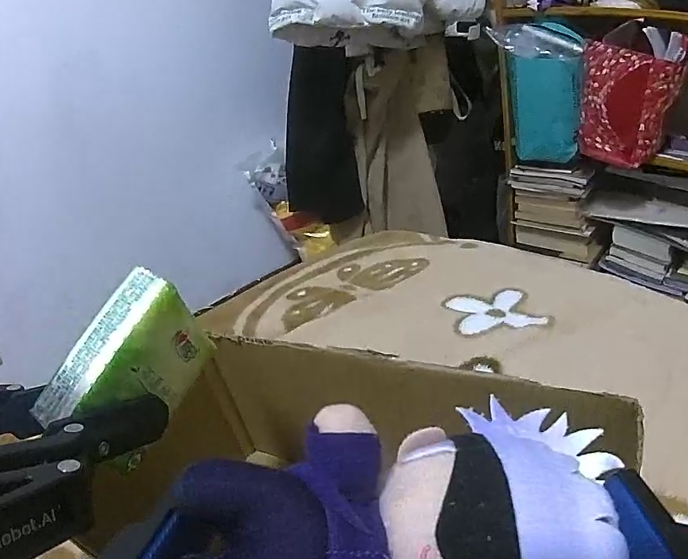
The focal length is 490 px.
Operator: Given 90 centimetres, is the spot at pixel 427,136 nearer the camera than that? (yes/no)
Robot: No
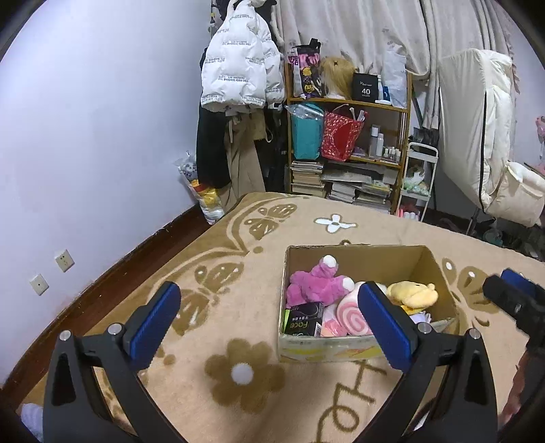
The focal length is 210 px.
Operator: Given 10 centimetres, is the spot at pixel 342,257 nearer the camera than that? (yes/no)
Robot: No
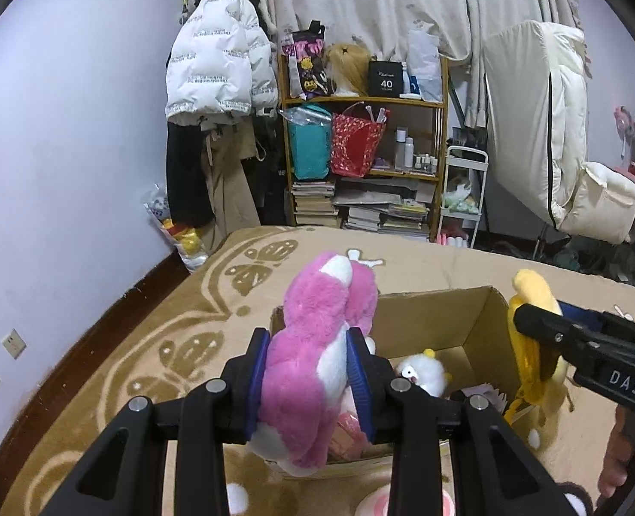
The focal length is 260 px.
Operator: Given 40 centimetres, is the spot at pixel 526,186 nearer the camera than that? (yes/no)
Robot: No
